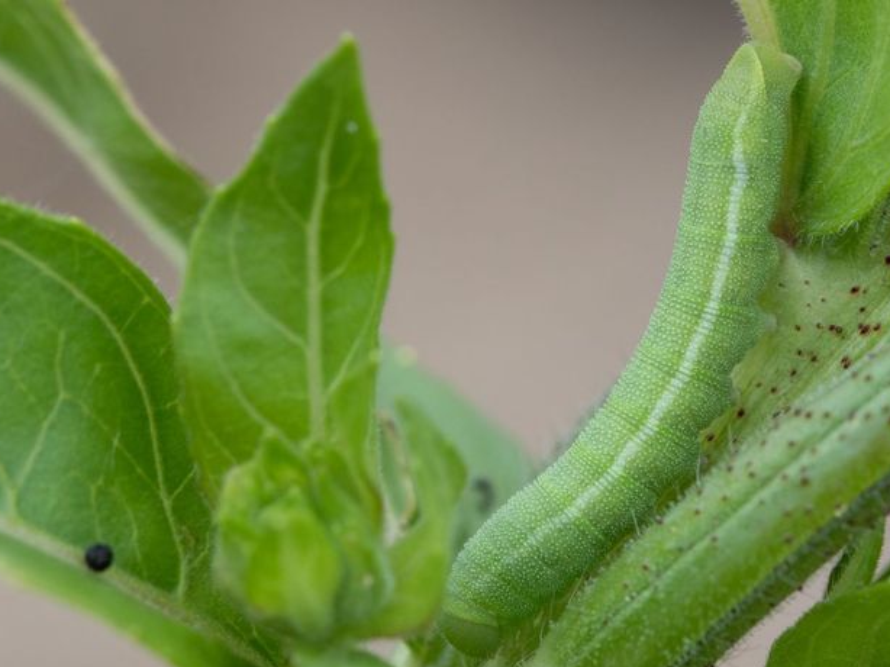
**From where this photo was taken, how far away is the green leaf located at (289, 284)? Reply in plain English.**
From the viewpoint of this photo, the green leaf located at (289, 284) is 0.098 meters away.

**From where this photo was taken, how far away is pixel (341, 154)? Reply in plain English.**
From the viewpoint of this photo, pixel (341, 154) is 0.095 meters away.

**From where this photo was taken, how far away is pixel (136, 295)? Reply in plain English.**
From the viewpoint of this photo, pixel (136, 295) is 0.105 meters away.

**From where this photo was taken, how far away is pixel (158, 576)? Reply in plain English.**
From the viewpoint of this photo, pixel (158, 576) is 0.105 meters away.

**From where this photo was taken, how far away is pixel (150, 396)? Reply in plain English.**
From the viewpoint of this photo, pixel (150, 396) is 0.106 meters away.

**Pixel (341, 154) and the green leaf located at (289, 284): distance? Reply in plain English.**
The distance from pixel (341, 154) to the green leaf located at (289, 284) is 0.007 meters.

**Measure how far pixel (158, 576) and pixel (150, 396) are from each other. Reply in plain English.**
In the real scene, pixel (158, 576) and pixel (150, 396) are separated by 0.009 meters, point to point.

